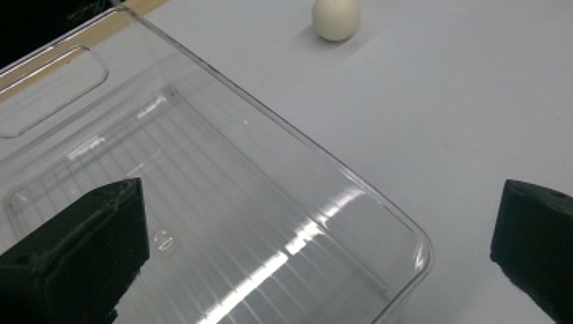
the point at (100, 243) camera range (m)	0.070
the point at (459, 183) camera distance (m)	0.218
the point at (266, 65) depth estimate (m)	0.309
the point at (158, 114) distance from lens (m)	0.297
